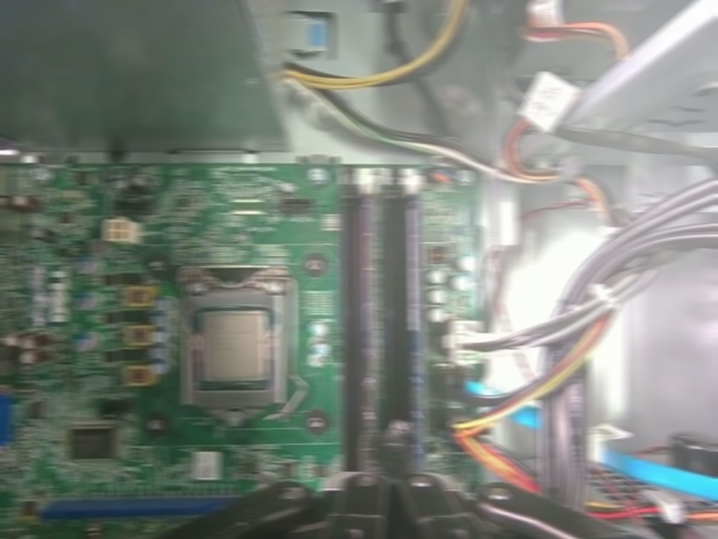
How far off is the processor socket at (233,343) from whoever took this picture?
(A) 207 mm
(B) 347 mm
(A)
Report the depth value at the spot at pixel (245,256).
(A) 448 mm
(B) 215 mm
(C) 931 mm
(B)
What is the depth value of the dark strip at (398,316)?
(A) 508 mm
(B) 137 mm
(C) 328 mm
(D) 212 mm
(D)
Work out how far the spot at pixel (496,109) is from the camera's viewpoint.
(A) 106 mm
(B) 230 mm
(B)
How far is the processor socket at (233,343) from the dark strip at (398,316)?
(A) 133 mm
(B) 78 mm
(B)
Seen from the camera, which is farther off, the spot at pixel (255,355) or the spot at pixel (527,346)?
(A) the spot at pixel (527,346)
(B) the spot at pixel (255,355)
(B)
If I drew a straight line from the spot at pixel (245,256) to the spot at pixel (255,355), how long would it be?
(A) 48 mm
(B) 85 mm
(A)
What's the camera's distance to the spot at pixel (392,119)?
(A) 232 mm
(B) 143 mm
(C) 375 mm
(A)
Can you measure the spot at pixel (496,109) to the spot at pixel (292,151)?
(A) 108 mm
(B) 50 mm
(A)
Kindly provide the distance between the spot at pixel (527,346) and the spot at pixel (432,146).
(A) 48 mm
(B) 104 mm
(B)
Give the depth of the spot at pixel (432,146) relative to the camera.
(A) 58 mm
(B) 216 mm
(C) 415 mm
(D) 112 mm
(B)
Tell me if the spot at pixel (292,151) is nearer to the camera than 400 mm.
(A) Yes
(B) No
(A)
